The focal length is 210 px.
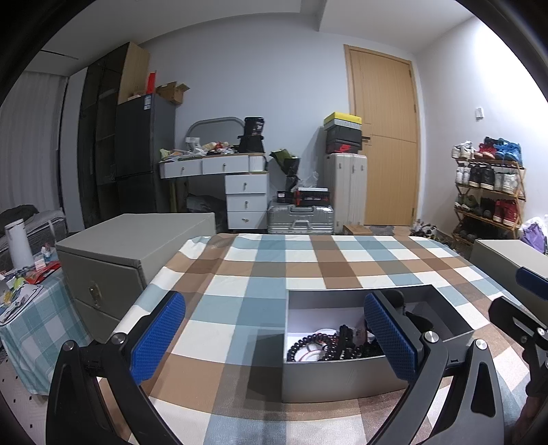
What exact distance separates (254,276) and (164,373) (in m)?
0.226

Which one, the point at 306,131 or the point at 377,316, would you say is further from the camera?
the point at 306,131

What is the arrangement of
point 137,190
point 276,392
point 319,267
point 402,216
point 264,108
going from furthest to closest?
1. point 402,216
2. point 264,108
3. point 137,190
4. point 319,267
5. point 276,392

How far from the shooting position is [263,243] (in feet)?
1.681

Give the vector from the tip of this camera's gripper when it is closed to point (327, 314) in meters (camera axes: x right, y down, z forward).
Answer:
(0.059, 0.053, 0.084)

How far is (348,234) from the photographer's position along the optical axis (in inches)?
59.52

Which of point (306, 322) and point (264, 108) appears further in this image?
point (264, 108)

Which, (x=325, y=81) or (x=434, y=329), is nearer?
(x=434, y=329)

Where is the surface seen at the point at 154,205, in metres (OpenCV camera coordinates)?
(-1.089, -0.257, 1.683)

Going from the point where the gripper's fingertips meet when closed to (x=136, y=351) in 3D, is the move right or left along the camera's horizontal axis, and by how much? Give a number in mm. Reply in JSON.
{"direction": "left", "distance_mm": 46}

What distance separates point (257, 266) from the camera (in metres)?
0.400

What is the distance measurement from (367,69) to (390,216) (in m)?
1.716

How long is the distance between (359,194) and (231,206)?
41.58 inches

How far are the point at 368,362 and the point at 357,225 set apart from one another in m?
1.619

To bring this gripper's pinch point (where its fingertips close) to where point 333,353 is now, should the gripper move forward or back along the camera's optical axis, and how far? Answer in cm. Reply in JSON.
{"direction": "forward", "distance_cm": 4.2}

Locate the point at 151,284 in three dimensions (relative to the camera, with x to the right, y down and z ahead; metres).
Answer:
(-0.205, 0.085, 0.304)

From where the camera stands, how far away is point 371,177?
2020 mm

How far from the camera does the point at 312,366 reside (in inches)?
4.69

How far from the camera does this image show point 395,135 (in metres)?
1.841

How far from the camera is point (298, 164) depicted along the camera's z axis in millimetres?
1857

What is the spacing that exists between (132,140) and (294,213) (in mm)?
1626

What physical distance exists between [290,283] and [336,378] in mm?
216

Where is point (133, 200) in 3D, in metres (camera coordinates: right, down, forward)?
(-1.353, -0.322, 1.682)

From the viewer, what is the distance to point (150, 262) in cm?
33.3

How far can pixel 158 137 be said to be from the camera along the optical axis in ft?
5.199

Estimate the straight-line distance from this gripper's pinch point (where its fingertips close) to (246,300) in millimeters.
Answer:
178

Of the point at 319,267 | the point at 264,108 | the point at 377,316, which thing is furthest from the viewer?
the point at 264,108
